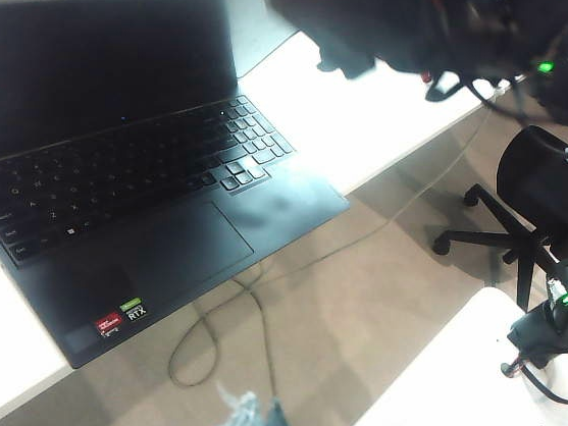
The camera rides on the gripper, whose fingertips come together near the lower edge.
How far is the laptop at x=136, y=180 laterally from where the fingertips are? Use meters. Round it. 0.17 m to the left.
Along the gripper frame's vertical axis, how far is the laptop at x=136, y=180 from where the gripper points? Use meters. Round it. 0.11 m down.
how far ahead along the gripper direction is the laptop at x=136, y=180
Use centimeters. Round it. 38 cm.
